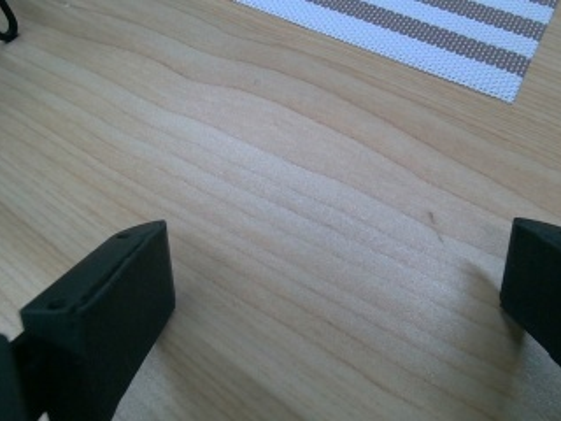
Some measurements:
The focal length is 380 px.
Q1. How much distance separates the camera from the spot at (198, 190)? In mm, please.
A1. 117 mm or so.

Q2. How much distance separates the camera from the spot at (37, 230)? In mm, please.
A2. 114 mm or so.

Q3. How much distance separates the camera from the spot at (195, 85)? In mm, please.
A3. 137 mm or so.

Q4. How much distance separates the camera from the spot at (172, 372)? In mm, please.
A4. 94 mm or so.

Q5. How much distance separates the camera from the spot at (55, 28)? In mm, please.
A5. 155 mm or so.

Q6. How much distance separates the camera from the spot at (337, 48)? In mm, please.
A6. 143 mm or so.

